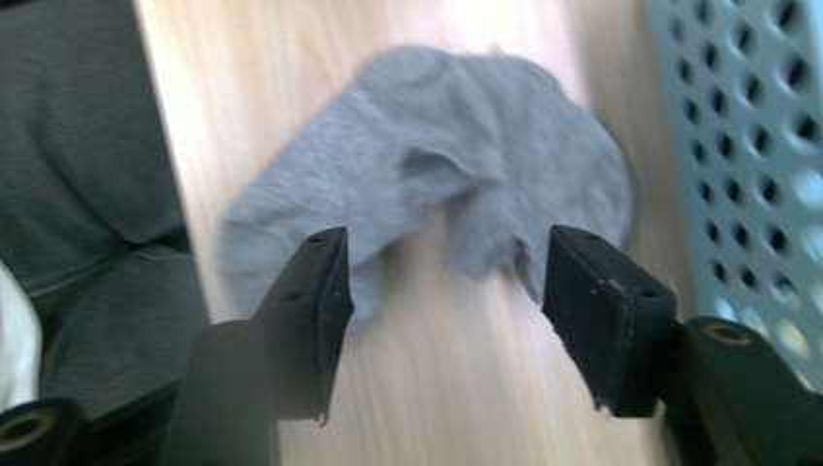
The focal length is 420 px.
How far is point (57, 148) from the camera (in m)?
0.271
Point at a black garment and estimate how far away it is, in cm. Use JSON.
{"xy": [90, 206], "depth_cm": 29.3}
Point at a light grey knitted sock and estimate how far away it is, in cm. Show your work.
Location: (453, 131)
Edge pixels: (229, 207), (618, 152)
Size in pixels = √((618 - 229)² + (207 - 152)²) = 393 px
True size ≈ 16.0 cm
Distance from the camera = focal length · true size / size in pixels = 420 · 16.0 / 393 = 17.1 cm
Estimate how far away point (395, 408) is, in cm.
19.1
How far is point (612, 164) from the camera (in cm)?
15.9
